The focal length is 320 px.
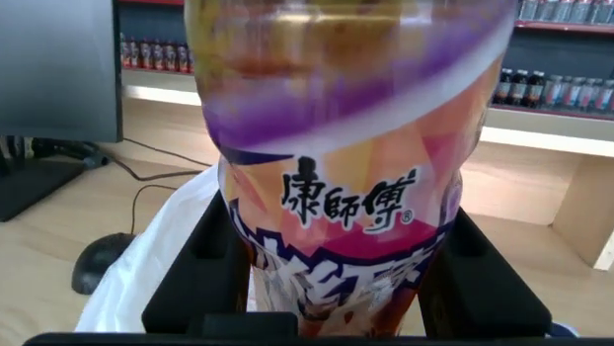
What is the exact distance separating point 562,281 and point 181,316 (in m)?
0.512

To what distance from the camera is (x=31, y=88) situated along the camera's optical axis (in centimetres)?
45.0

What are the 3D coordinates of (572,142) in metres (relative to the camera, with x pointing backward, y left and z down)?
(-0.392, -0.317, -0.036)

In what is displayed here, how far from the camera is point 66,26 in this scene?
1.424ft

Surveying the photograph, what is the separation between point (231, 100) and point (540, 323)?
2.97 inches

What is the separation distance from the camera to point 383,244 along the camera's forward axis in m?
0.071

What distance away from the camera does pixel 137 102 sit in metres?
0.599

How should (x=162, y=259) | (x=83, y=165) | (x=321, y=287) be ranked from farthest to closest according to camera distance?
(x=83, y=165) > (x=162, y=259) > (x=321, y=287)

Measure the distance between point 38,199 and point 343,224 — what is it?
0.592m

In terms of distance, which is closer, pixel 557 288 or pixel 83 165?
pixel 557 288

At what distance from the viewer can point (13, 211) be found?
0.452m

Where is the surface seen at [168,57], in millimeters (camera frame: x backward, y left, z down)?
(-1721, 735, -609)

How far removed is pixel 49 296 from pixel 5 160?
373 millimetres

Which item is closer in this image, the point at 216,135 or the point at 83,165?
the point at 216,135

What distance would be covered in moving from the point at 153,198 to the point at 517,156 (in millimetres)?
579

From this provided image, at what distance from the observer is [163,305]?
0.069m

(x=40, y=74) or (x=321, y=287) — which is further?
(x=40, y=74)

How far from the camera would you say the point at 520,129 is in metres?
0.404

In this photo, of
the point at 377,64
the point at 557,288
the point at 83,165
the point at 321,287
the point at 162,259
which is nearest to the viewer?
the point at 377,64

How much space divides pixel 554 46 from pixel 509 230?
4.476ft

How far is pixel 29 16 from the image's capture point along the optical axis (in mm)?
433

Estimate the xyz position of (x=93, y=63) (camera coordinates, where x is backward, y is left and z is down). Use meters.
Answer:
(-0.442, 0.292, -0.149)

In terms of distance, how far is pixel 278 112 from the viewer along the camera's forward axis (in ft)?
0.188
